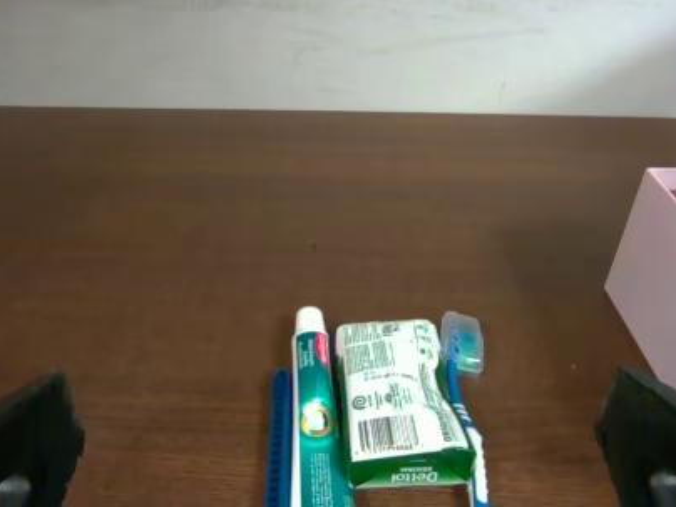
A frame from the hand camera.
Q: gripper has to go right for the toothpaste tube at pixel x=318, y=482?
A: no
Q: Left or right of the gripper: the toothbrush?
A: right
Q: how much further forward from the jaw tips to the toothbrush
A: 7.3 inches
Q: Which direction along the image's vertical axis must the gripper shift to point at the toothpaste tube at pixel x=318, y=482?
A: down
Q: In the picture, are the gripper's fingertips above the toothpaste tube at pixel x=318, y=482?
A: yes
